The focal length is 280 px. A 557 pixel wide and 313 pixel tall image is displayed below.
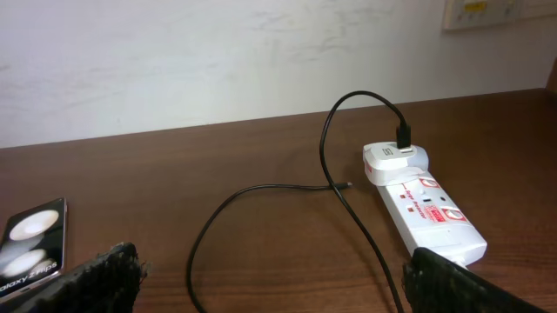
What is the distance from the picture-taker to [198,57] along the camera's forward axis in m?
0.559

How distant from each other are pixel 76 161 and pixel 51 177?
57mm

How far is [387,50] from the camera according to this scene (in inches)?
22.12

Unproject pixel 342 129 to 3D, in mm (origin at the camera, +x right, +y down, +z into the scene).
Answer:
(128, -51, 545)

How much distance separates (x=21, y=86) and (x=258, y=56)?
19.54 inches

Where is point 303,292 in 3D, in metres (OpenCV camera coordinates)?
(0.026, 0.128, 0.263)

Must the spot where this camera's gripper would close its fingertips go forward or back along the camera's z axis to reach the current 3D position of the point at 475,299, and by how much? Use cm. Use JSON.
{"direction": "back", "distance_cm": 3.0}

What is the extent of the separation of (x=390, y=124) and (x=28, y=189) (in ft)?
2.150

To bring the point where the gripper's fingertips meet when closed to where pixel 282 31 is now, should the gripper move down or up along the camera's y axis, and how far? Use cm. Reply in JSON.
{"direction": "up", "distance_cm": 27.2}

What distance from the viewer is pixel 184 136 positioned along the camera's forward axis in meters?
0.593

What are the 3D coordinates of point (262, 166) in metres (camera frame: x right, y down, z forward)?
(-0.022, 0.018, 0.461)

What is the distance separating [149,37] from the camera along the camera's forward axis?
53.8 centimetres

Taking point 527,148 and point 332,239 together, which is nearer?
point 332,239

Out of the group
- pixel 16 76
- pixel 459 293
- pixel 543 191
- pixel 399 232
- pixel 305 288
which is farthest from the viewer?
pixel 16 76

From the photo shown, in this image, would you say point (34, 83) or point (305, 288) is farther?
point (34, 83)

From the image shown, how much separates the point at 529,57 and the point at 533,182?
0.375 m

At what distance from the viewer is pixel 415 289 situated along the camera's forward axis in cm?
9.1

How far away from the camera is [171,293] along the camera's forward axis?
0.277 m

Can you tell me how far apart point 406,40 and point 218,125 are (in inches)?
16.70

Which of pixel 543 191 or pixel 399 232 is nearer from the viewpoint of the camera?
pixel 399 232

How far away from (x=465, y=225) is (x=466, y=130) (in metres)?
0.277

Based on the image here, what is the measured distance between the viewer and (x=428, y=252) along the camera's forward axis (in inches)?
3.39

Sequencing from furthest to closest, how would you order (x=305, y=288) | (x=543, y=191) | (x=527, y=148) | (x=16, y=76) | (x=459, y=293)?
(x=16, y=76) → (x=527, y=148) → (x=543, y=191) → (x=305, y=288) → (x=459, y=293)

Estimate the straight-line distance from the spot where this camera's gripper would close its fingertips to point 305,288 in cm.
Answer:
19.7

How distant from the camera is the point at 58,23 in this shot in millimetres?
522

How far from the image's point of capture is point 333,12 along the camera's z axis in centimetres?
52.4

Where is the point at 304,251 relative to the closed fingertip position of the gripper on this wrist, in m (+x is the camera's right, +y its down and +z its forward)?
(0.031, 0.069, 0.209)
